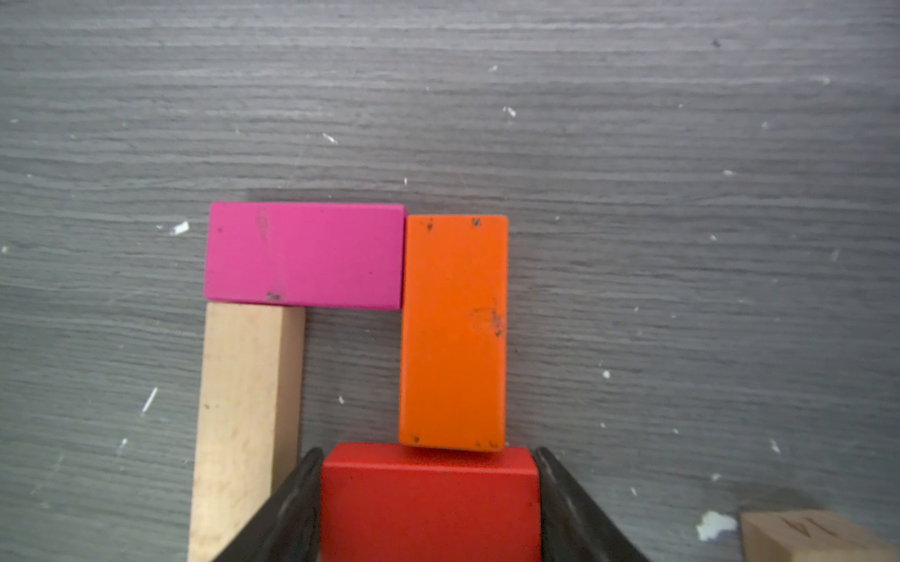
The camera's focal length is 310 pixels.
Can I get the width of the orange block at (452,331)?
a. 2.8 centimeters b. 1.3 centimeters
a
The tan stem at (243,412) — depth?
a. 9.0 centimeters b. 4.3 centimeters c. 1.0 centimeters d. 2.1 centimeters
a
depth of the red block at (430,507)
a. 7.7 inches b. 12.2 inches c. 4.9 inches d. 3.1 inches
d
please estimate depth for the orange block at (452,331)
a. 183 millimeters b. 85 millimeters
b
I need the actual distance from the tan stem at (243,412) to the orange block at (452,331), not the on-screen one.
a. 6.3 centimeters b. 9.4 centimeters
a
